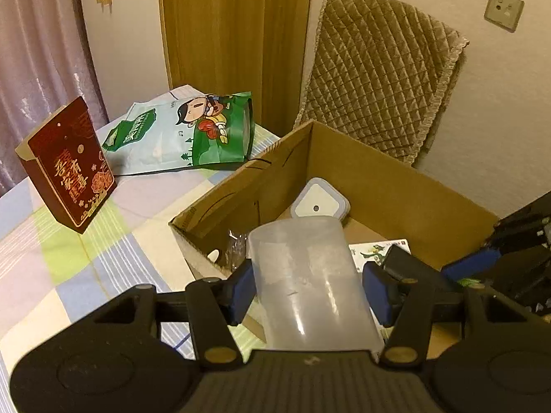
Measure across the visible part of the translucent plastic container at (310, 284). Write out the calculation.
Real size ≈ 4.5 cm
Edge pixels: (259, 299), (360, 281)
Size in pixels = sqrt((360 - 259)^2 + (299 - 281)^2) = 103 px
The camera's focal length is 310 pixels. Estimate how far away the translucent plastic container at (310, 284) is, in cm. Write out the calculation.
Distance = focal length * real size / size in pixels = 310 * 4.5 / 103 = 13.5 cm
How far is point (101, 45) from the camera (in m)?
0.852
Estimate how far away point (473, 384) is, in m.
0.047
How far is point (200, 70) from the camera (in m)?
0.683
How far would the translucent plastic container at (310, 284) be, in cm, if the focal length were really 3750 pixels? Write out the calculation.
Distance = focal length * real size / size in pixels = 3750 * 4.5 / 103 = 163.8 cm
